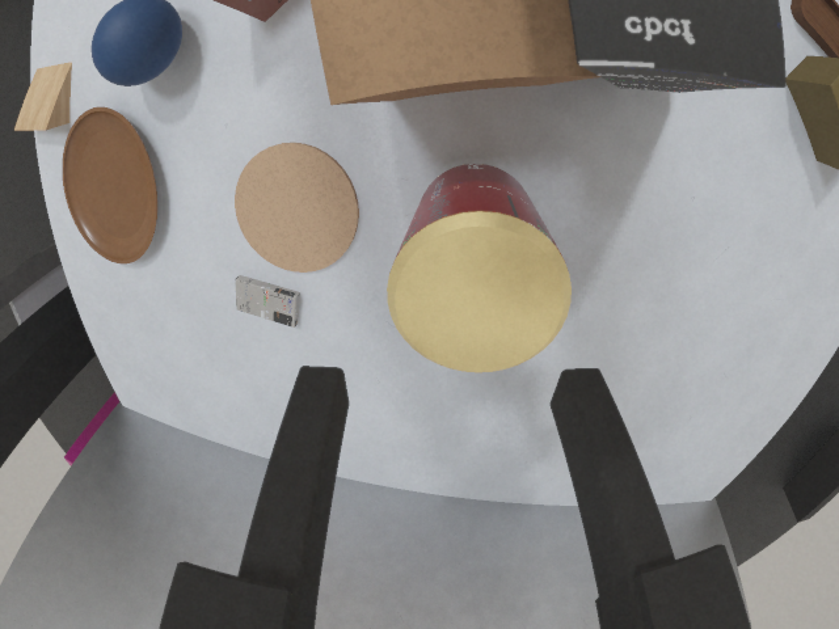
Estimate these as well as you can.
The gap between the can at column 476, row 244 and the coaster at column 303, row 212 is 0.041 meters.
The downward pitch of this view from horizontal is 56°.
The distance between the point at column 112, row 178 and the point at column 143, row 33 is 0.160 meters.
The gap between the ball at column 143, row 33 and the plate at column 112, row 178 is 0.037 meters.
